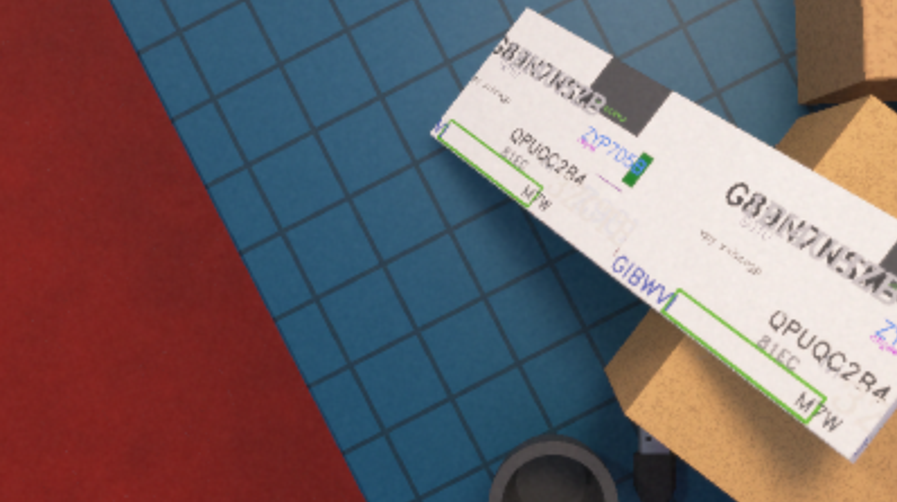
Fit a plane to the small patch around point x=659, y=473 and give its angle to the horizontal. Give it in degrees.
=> roughly 2 deg
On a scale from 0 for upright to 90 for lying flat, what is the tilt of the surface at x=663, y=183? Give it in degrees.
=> roughly 53 deg
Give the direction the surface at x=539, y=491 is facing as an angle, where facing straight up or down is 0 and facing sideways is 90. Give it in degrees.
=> roughly 0 deg
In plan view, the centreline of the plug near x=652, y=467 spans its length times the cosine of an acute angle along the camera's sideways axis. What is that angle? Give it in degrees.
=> roughly 89 deg
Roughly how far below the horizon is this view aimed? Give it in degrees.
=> roughly 84 deg
